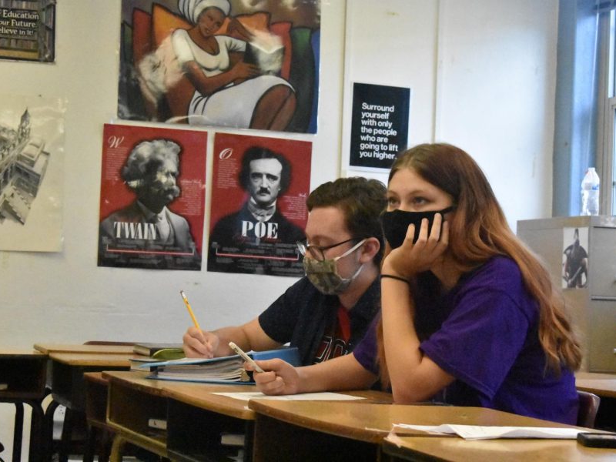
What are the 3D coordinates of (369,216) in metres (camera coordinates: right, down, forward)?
(0.18, -0.04, 4.48)

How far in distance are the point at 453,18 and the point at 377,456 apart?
7.38 m

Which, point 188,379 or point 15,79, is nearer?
point 188,379

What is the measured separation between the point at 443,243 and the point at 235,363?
80 centimetres

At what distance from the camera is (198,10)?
8562mm

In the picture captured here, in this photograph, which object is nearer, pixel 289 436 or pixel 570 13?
pixel 289 436

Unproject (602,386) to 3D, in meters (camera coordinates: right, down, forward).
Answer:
(0.83, 0.44, 4.45)

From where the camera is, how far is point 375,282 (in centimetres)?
439

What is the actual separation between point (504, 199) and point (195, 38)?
2.15 metres

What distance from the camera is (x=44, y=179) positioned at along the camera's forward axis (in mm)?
8179

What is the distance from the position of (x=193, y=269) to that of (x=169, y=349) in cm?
347

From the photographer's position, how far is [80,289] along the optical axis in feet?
26.9

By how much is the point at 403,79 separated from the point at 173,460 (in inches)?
236

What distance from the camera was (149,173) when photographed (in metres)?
8.39

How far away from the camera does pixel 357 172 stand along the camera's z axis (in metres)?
8.94

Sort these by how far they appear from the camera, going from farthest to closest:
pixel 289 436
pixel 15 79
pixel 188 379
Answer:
1. pixel 15 79
2. pixel 188 379
3. pixel 289 436

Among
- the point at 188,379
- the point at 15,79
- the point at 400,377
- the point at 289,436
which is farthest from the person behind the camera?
the point at 15,79

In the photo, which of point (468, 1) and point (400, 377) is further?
point (468, 1)

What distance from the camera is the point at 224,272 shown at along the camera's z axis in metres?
8.53

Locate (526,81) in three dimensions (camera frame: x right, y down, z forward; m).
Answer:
(1.32, -0.90, 9.52)

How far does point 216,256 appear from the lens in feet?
27.9

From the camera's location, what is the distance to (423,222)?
134 inches

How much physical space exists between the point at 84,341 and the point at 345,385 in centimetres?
454
